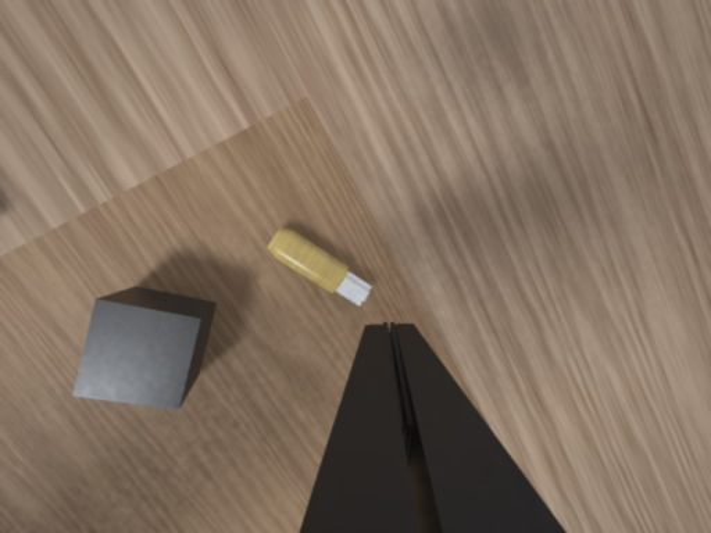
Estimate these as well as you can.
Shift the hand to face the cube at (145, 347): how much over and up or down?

87 millimetres to the left; 26 millimetres down.

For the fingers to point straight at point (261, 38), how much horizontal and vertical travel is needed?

51 millimetres to the left; 76 millimetres up.

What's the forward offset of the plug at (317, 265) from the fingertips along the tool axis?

71 millimetres.

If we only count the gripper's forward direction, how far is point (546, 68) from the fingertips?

154 millimetres.

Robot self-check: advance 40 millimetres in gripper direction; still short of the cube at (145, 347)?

No.

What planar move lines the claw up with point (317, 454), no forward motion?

29 millimetres to the left; 114 millimetres down.

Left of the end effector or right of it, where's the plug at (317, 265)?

Left.

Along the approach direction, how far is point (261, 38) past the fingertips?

126 millimetres.

